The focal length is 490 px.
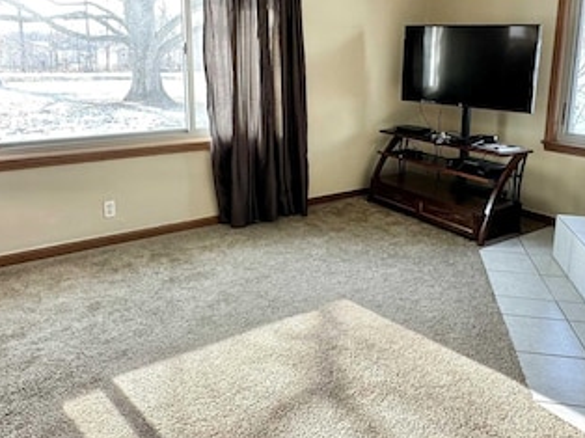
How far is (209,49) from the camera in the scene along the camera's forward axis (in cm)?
327

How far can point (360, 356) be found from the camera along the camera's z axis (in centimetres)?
222

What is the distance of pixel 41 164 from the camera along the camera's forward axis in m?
3.06

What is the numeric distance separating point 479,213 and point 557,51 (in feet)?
4.51

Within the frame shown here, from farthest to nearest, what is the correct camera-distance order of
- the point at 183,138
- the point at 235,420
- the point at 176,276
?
1. the point at 183,138
2. the point at 176,276
3. the point at 235,420

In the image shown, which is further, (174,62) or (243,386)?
(174,62)

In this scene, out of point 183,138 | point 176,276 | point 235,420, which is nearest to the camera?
point 235,420

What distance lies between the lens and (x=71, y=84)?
10.0 ft

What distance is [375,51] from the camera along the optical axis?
421cm

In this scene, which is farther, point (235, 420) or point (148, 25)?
point (148, 25)

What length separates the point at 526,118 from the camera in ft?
12.4

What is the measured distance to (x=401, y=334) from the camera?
2.37m

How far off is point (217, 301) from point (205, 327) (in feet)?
0.83

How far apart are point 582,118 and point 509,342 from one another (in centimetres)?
211

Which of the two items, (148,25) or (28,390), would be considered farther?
(148,25)

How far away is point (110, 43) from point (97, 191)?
97 centimetres

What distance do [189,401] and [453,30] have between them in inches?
126

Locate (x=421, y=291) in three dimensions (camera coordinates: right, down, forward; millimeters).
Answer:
(729, 382, 2765)

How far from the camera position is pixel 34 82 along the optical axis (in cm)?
295

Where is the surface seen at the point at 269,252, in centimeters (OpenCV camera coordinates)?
(-15, 19, 333)

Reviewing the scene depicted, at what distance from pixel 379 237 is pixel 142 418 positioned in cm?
209

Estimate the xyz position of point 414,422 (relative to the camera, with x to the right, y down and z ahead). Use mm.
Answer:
(440, 701, 1837)

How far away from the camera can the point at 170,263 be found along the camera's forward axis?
3163 mm
